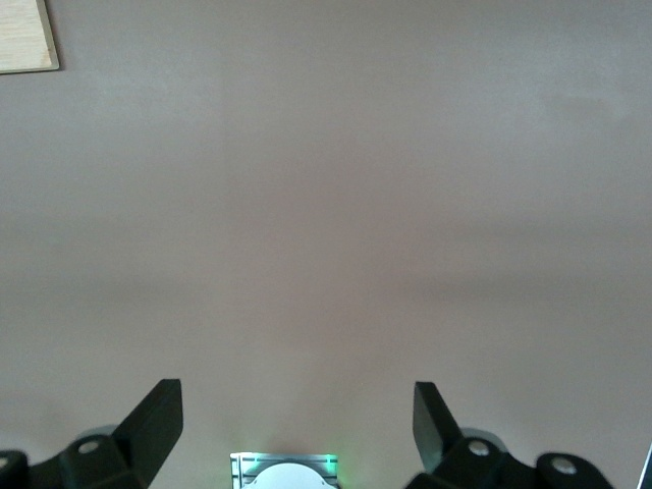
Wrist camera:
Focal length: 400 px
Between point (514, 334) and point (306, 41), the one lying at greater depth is point (514, 334).
